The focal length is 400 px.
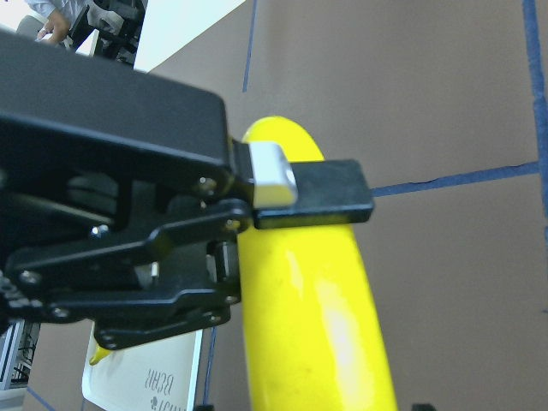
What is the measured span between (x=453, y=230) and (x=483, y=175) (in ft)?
0.175

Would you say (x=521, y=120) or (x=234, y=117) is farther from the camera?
(x=234, y=117)

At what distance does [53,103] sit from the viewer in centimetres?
9.1

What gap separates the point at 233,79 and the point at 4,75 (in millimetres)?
612

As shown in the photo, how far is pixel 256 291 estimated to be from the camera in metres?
0.136

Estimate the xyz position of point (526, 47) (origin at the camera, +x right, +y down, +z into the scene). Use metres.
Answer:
(0.214, -0.134, 0.336)

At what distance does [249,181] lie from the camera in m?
0.120

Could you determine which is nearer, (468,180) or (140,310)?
(140,310)

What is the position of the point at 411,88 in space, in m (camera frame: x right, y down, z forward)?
(0.141, -0.120, 0.410)

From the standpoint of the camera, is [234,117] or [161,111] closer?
[161,111]

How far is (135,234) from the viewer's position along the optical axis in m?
0.120

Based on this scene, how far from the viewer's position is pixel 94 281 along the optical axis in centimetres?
13.6

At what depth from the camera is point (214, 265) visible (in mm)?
165

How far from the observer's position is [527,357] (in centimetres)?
28.3

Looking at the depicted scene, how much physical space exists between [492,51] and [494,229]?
0.164 metres

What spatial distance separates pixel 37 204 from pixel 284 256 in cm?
7.6

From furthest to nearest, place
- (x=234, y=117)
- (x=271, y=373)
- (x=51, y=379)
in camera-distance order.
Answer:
1. (x=51, y=379)
2. (x=234, y=117)
3. (x=271, y=373)

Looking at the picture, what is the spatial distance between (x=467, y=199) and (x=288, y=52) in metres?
0.352

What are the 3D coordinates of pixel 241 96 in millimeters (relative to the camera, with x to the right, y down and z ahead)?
(-55, -175, 642)

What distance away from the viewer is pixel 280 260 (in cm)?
13.3

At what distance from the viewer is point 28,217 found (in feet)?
0.382

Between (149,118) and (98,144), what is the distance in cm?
1.5

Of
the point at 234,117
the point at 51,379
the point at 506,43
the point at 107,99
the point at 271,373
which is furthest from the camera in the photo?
the point at 51,379
